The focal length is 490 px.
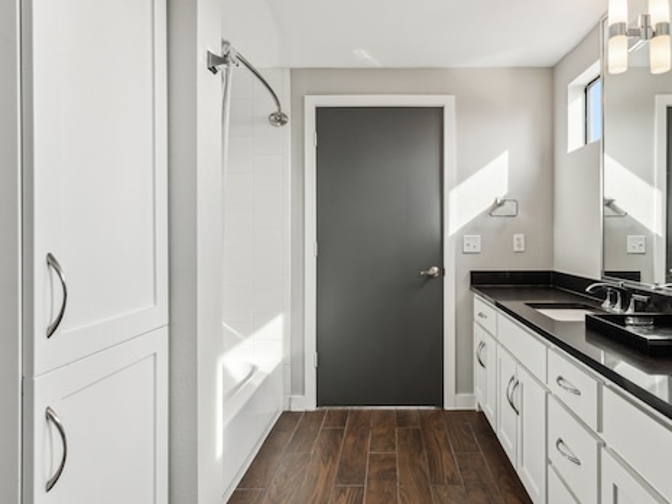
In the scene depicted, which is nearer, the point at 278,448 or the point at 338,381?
the point at 278,448

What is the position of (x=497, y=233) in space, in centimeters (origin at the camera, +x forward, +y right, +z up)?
(334, 114, 13)

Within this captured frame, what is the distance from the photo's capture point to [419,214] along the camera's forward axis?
11.1ft

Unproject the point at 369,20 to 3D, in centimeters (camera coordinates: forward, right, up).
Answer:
(263, 19, 126)

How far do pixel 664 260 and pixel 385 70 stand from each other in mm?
2219

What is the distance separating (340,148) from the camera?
3418mm

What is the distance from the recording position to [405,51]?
306 cm

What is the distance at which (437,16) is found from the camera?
2539mm

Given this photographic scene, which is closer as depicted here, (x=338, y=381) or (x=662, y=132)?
(x=662, y=132)

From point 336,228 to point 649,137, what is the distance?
2.00 metres

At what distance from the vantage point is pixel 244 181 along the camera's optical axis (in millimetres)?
3187

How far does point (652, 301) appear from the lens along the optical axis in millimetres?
1992

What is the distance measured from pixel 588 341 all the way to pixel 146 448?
133cm

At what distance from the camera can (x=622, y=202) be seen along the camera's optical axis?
7.51ft

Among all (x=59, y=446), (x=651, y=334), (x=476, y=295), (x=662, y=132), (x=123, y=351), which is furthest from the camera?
(x=476, y=295)

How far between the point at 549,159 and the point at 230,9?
89.9 inches

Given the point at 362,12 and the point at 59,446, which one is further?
the point at 362,12

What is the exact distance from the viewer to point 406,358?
3.40m

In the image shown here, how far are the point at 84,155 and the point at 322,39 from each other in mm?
2229

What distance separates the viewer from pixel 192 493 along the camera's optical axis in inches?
55.0

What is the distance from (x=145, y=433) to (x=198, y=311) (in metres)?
0.33

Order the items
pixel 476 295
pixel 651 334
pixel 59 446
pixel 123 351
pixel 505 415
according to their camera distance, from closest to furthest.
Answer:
pixel 59 446
pixel 123 351
pixel 651 334
pixel 505 415
pixel 476 295

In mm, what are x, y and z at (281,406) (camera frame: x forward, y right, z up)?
(3411, -363, -1052)
